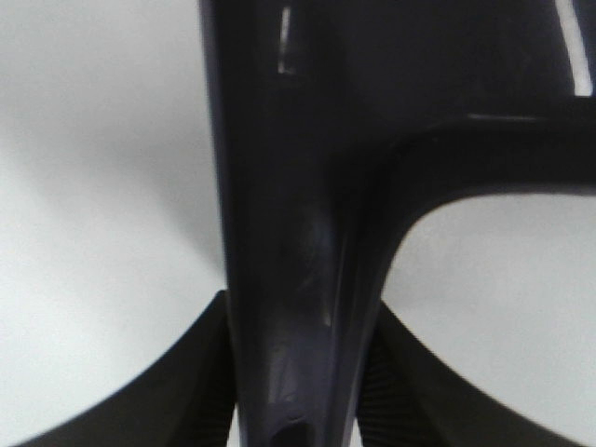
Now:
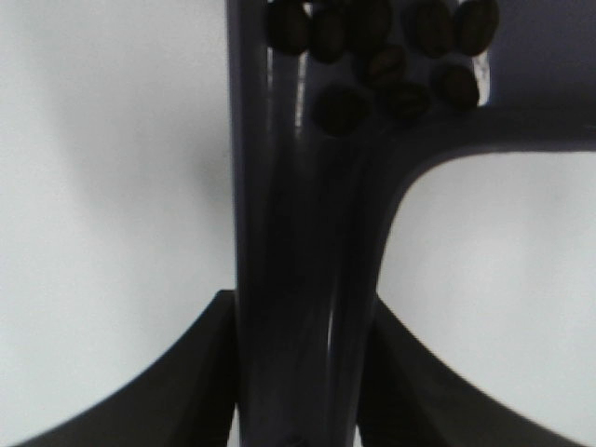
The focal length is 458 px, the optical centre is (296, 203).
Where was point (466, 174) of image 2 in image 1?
[409, 287]
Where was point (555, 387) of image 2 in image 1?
out of view
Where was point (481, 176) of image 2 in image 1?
[429, 286]
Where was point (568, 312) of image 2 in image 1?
out of view
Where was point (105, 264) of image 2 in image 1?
hidden
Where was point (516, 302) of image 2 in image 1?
[543, 385]
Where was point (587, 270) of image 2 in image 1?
out of view
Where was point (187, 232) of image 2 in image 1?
hidden
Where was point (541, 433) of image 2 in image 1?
on the gripper
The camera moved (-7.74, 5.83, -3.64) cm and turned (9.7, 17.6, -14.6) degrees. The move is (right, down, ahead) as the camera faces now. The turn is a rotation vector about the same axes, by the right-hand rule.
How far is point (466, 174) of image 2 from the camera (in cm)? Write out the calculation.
In image 1: (409, 287)
Lens distortion: small
Corrected for the turn = (409, 287) rotated by (-9.7, -17.6, 14.6) degrees = (234, 377)
Shift in x = 234 − 466 = -232 px
Pixels from centre = 234 − 296 = -62 px
Depth = (focal length × move right − pixels from centre × move ahead) / shift = (458 × (-7.74) − (-62) × (-3.64)) / (-232) = (-3544.92 − 225.68) / (-232) = -3770.6 / (-232) = 16.3 cm
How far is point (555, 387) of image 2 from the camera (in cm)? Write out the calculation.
In image 1: out of view, so can't triangulate
Estimated depth ≈ 21.3 cm
